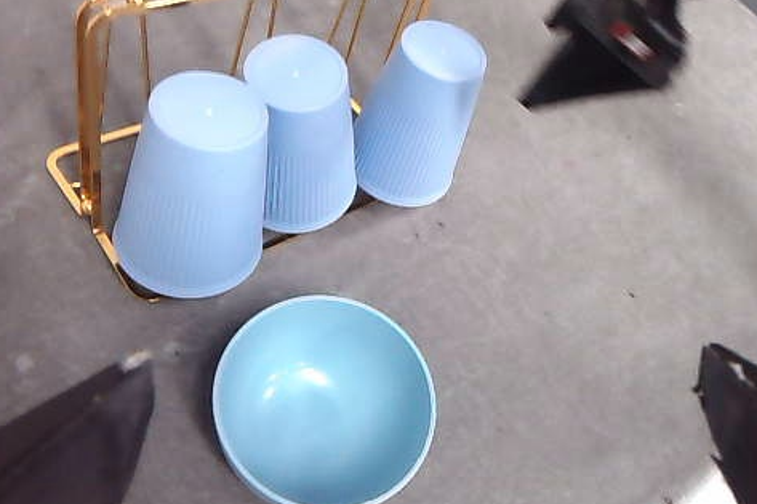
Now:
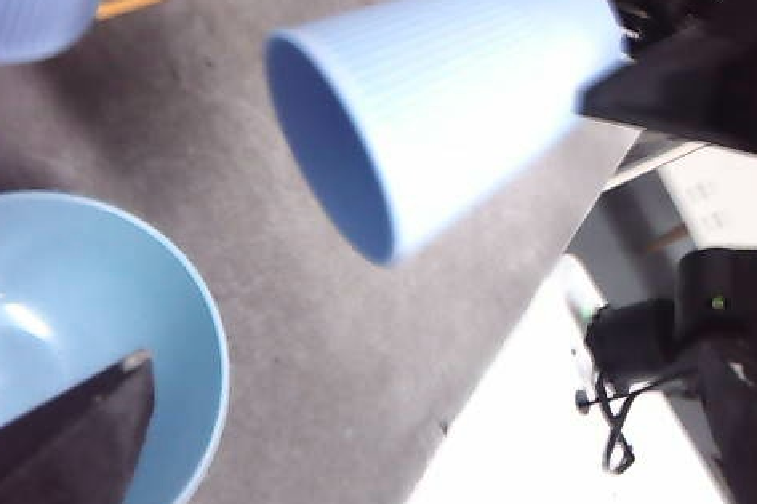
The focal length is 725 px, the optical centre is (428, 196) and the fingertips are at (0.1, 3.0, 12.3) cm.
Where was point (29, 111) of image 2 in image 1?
[326, 265]
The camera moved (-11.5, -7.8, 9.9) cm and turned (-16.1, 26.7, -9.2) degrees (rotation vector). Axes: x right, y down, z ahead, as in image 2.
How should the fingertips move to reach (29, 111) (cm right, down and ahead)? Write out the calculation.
Same point in image 1: (326, 265)
Lens distortion: small
Corrected for the turn = (326, 265) rotated by (16.1, -26.7, 9.2) degrees = (-75, -4)
Shift in y = -4 − 111 = -115 px
Pixels from centre = -4 − 196 = -200 px
Depth = (focal length × move down − pixels from centre × move ahead) / shift = (725 × (-7.8) − (-200) × 9.9) / (-115) = (-5655 − (-1980)) / (-115) = -3675 / (-115) = 32.0 cm
Right of the camera ≈ -17.4 cm
Down from the camera ≈ -3.7 cm
From the fingertips = (right, down, depth) − fingertips = (-17.4, -3.7, 32.0) − (0.1, 3.0, 12.3) = (-17.5, -6.7, 19.7) cm
Between the fingers? no
